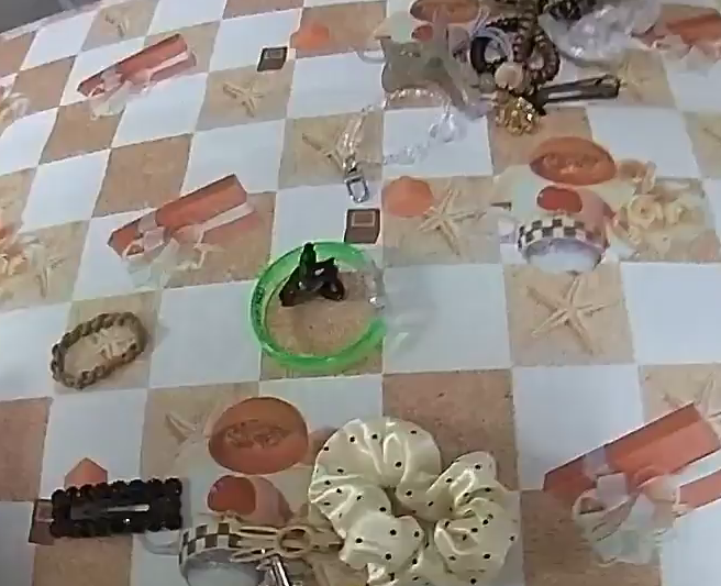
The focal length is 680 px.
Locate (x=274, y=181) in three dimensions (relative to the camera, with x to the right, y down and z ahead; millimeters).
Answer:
(-55, -71, 425)

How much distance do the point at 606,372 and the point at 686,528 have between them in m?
0.090

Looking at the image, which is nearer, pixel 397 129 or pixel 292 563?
pixel 292 563

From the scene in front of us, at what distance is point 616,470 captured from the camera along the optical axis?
30.4 cm

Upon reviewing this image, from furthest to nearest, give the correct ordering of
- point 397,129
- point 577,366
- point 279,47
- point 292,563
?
1. point 279,47
2. point 397,129
3. point 577,366
4. point 292,563

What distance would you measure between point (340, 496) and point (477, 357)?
0.104 meters

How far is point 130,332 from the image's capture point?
0.386 metres

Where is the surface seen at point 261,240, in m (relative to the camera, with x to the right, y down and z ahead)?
(-0.059, -0.033, 0.404)

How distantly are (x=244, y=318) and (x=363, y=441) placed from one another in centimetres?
10.6

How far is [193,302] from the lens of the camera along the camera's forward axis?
1.274 feet

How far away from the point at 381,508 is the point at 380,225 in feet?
0.580

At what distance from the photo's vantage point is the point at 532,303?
0.356m

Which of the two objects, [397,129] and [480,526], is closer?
[480,526]

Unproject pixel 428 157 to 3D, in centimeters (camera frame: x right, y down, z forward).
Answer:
(4.0, -8.5, 41.7)

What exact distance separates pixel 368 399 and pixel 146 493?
0.416 ft

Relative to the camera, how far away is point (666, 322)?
13.38 inches

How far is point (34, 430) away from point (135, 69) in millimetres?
296

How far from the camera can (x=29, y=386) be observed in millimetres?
381

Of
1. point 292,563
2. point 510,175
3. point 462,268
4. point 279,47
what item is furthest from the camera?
point 279,47

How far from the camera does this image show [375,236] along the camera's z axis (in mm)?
392

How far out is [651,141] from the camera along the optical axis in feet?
1.327

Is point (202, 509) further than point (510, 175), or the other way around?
point (510, 175)

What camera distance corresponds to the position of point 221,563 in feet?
1.015
